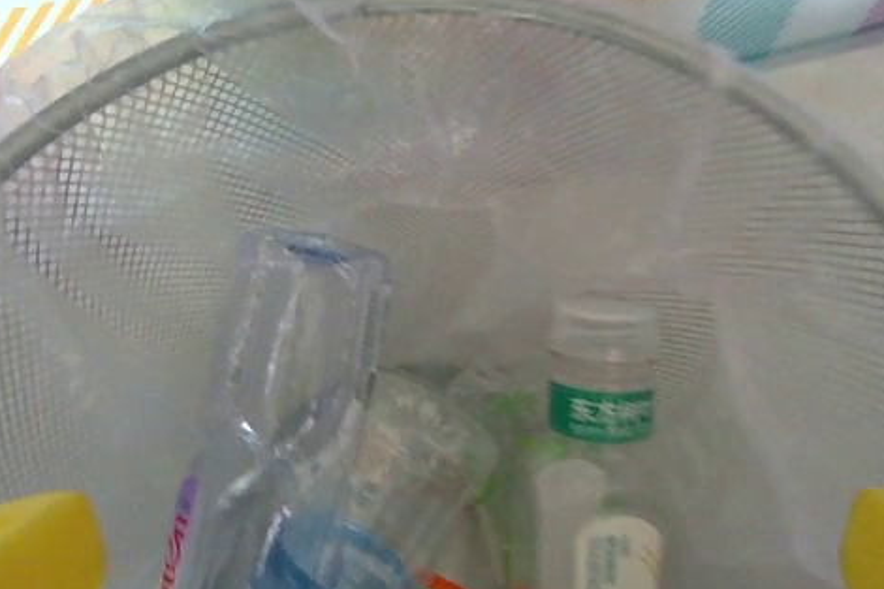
How far left or right should I steer the arm to line up with the blue label at (298, 550)? Roughly is fine. Say it as you would aloud.
Answer:
Left: sixty-four millimetres
In image space from the wrist cam, does the gripper go up or down toward the blue label at (298, 550)?
Answer:
Down
To line the hand up with the bin at (815, 174), how far left or right, and how far up or down? Roughly is fine. Say it as you would aloud.
Answer:
Right: ninety-one millimetres, up: six millimetres
Estimate how much forward motion is left before the fingertips come level with the blue label at (298, 550). Roughly is fine. Say it as you would aloud.
Answer:
One hundred thirty-three millimetres
Does the TCP fall short of the bin at (815, 174) after 50 millimetres along its heading?
Answer:
Yes
